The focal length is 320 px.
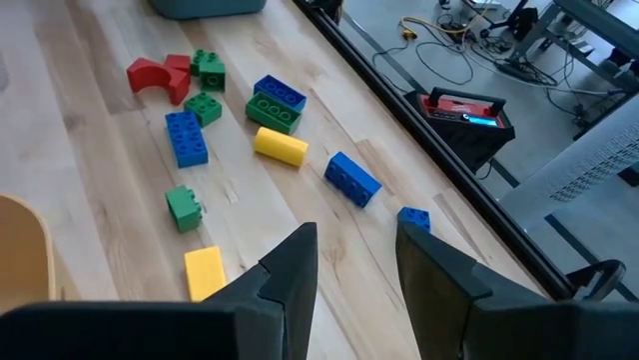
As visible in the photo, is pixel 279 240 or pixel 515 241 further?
pixel 515 241

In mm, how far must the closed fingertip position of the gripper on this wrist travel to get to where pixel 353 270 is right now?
242

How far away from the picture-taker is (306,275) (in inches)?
3.17

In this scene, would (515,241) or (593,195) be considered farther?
(593,195)

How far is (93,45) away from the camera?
1.396 feet

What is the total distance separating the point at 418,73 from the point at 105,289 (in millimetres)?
2428

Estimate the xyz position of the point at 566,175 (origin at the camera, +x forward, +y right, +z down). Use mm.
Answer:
(1192, 900, -23)

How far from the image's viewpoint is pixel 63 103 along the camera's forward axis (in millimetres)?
364

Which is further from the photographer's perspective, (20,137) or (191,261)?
(20,137)

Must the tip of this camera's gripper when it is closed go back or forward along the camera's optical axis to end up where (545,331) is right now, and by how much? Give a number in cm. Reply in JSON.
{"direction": "back", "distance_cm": 6.7}

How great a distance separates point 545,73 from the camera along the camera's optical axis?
2.85m

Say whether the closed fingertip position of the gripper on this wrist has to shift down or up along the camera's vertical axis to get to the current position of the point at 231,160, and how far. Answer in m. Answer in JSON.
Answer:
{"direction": "up", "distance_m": 0.043}

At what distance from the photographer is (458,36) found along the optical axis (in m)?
2.88

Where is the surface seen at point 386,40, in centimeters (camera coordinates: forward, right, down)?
(251.9, 49.2, -109.8)

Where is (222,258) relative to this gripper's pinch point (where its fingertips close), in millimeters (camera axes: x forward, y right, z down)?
(202, -108, 55)

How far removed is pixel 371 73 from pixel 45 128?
0.43 metres

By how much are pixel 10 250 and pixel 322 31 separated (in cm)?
52.9

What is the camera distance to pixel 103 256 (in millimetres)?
285

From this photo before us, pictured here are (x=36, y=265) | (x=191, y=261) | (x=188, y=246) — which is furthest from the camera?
(x=188, y=246)

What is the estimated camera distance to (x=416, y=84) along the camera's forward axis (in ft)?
7.46

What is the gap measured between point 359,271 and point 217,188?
17.7cm

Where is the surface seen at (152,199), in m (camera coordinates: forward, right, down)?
(0.327, -0.173, 0.018)

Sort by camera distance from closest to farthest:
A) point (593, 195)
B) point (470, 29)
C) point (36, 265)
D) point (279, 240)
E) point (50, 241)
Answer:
point (50, 241) → point (36, 265) → point (279, 240) → point (593, 195) → point (470, 29)

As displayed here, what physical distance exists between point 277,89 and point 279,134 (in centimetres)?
8.6

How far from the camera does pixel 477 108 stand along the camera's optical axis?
1429mm

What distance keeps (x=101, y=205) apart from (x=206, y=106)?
0.15 metres

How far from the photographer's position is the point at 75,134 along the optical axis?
346 mm
